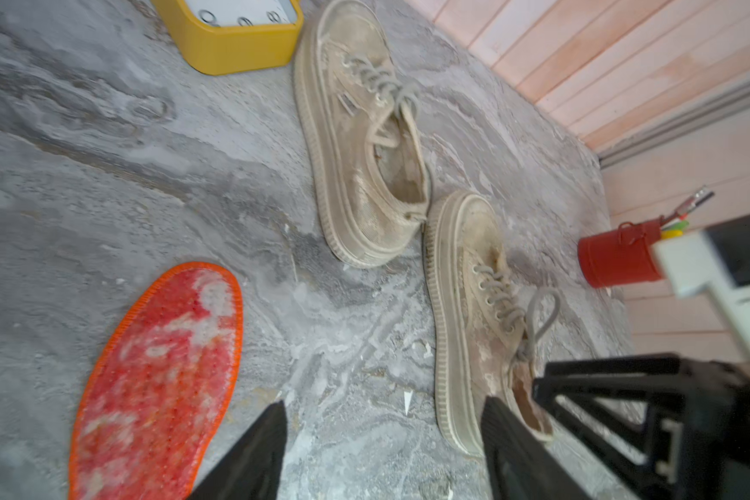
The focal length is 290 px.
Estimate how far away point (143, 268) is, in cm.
19.0
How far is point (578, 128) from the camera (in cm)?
65.4
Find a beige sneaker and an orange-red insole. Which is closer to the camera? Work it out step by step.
Beige sneaker: at (356, 106), depth ≈ 22.5 cm
Orange-red insole: at (161, 382), depth ≈ 17.6 cm
Compare the depths: 17.6 < 22.5
Answer: orange-red insole
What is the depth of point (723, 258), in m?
0.134
